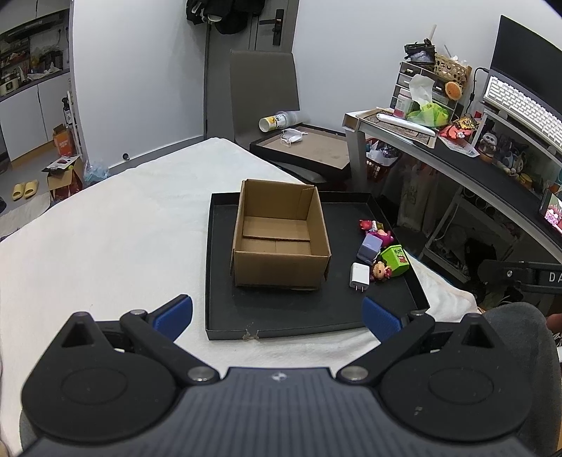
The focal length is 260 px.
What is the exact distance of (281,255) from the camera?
40.1 centimetres

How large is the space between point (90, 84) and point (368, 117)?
1.531m

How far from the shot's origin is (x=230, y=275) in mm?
489

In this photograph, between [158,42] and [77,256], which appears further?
[158,42]

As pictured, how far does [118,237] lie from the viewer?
525mm

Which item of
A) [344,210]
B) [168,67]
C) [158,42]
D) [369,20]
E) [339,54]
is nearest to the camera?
[344,210]

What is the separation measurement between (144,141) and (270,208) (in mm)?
1465

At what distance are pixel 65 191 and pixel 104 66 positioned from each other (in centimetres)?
80.7

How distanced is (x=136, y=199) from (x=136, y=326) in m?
0.656

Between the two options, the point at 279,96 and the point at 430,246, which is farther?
the point at 279,96

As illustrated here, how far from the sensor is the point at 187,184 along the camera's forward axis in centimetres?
70.0

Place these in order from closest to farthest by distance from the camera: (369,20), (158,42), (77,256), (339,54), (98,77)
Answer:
(77,256), (369,20), (339,54), (98,77), (158,42)

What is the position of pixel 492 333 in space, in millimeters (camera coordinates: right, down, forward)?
(78, 35, 66)

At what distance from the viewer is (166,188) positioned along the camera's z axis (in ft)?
2.225

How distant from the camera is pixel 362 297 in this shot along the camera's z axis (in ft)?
1.584

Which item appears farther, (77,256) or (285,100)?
(285,100)

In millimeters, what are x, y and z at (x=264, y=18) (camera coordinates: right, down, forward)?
(-70, -1175, 1062)

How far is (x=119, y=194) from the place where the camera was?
0.638 metres

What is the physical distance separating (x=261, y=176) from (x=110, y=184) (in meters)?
0.471

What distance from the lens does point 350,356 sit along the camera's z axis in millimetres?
388

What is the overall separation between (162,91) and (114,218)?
4.330 feet

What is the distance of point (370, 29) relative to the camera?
0.778 m

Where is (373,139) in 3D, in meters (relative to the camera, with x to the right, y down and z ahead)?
(0.381, -0.379, 0.938)
